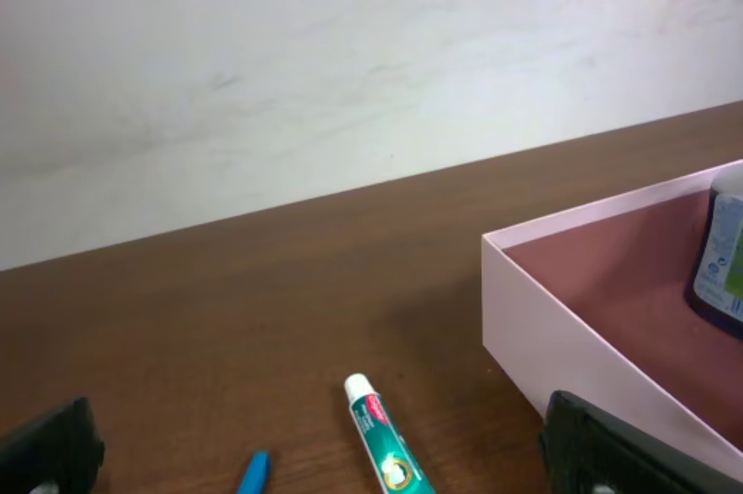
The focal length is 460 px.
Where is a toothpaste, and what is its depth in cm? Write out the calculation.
Pixel: (368, 413)
Edge pixels: (371, 458), (403, 440)
Size in pixels = √((403 - 371)² + (458 - 440)²) = 37 px
Actual size ≈ 2.0 cm
Distance = focal length · actual size / size in pixels = 460 · 2.0 / 37 = 24.9 cm
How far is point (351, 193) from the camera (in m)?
0.61
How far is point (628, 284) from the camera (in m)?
0.33
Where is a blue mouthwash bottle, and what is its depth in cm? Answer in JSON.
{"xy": [730, 290], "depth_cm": 28.4}
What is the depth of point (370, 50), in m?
0.53
